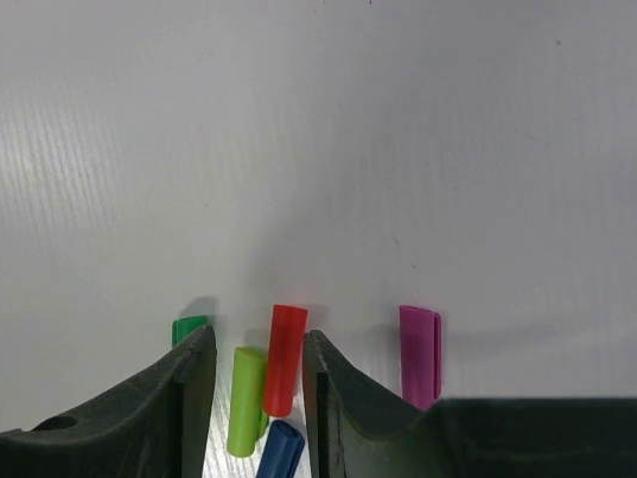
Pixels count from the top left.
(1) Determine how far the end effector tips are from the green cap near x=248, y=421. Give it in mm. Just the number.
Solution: 45
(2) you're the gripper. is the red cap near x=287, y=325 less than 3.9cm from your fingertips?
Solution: yes
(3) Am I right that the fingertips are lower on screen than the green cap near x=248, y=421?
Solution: no
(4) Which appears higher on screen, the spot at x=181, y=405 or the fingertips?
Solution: the fingertips
